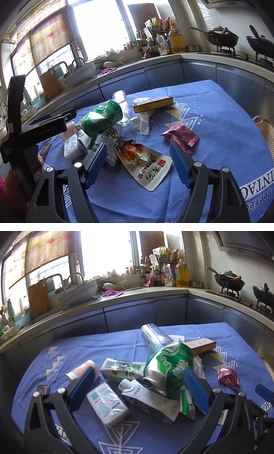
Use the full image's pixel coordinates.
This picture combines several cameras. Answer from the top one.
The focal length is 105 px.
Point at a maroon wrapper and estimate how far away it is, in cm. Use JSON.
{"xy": [180, 136], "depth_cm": 21.1}
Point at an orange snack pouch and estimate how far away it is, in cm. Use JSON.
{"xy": [145, 163], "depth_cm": 20.0}
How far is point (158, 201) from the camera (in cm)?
13.7
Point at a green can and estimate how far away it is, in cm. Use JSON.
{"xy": [103, 118], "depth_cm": 23.3}
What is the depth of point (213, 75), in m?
0.553
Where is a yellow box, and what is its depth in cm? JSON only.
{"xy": [153, 104], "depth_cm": 30.7}
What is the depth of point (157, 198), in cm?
14.2
